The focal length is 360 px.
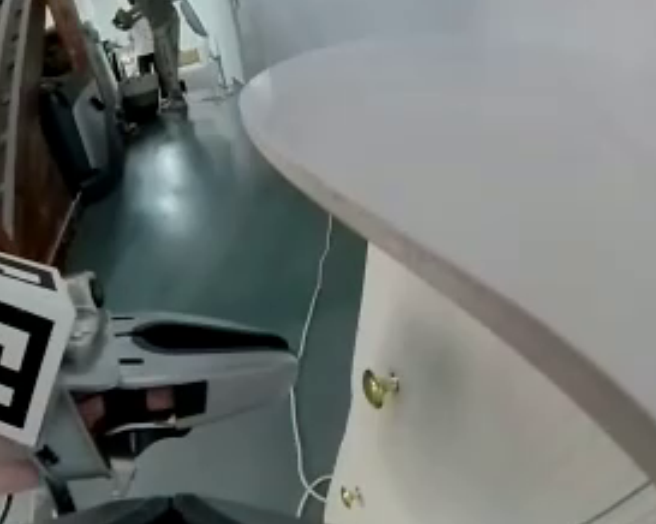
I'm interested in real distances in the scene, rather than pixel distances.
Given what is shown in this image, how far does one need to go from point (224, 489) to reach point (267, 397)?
726 mm

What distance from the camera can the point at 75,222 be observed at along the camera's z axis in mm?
1630

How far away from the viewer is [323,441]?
835 mm

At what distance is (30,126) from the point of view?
4.296ft

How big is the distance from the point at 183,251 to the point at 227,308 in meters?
0.435

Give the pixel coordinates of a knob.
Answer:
(383, 388)

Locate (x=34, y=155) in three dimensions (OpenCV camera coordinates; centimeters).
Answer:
(-130.4, -57.4, 131.8)

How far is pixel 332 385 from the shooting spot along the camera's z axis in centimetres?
96.0

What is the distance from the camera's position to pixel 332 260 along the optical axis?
139.1 cm

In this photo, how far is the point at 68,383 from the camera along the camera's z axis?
115 mm

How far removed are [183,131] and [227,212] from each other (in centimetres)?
162.2

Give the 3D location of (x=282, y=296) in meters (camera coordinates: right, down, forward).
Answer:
(-0.150, 0.117, 1.254)

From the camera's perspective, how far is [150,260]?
141.2 cm

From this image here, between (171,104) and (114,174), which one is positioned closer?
(114,174)

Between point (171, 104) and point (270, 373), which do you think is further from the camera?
point (171, 104)

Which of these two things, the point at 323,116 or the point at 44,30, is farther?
the point at 44,30

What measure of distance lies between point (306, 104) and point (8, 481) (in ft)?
0.845

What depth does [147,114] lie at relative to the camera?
3.297m
